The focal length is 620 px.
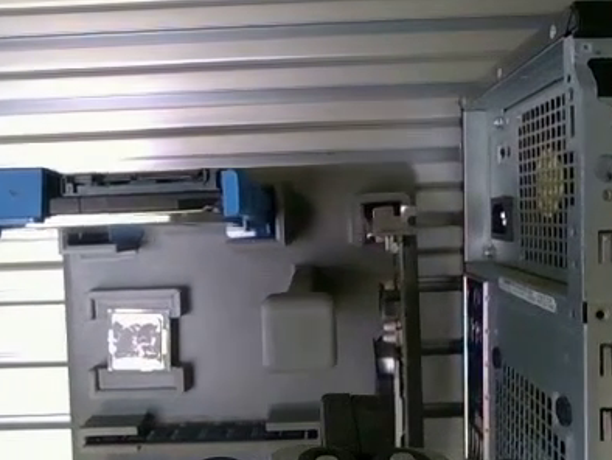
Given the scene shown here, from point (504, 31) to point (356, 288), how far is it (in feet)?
0.592

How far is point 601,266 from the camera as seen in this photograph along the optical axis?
0.205 metres

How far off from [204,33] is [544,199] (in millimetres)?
225

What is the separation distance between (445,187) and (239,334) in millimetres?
154

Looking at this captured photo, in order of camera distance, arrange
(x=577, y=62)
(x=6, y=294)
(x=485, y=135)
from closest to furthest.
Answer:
(x=577, y=62) → (x=485, y=135) → (x=6, y=294)

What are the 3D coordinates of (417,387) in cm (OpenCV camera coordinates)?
(6.6, 9.3, 36.3)

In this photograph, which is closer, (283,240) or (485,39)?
(283,240)

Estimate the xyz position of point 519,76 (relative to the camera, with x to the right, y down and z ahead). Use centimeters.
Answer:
(9.6, -6.9, 27.4)

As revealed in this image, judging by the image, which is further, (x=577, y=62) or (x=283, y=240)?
(x=283, y=240)

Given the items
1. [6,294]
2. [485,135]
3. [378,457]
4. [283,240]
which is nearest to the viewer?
[378,457]

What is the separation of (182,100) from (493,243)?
205mm

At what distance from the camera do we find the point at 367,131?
376 mm

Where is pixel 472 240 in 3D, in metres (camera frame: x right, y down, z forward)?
(0.100, 0.006, 0.366)

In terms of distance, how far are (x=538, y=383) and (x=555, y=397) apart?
0.018 m

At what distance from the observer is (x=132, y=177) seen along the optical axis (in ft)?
0.743

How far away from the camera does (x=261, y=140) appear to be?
377 millimetres

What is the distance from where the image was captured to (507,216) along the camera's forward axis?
0.324 m

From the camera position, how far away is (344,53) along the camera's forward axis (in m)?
0.375

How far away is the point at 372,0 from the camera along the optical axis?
1.227ft

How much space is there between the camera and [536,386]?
0.251m

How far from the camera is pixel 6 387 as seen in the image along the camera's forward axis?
15.13 inches

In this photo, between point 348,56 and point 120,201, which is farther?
point 348,56

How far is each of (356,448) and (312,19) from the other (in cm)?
30.6
